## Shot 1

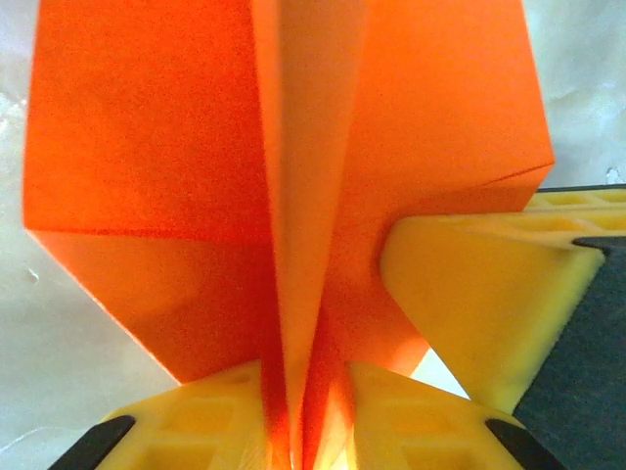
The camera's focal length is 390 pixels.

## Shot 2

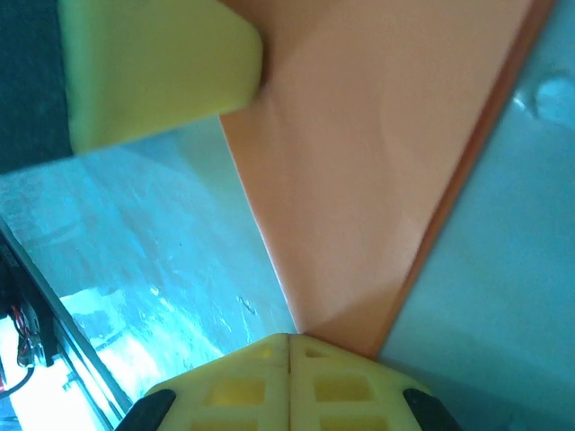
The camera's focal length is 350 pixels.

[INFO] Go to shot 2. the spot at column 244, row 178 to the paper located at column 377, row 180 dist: 3.8 cm.
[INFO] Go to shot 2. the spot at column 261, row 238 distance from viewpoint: 9.3 cm.
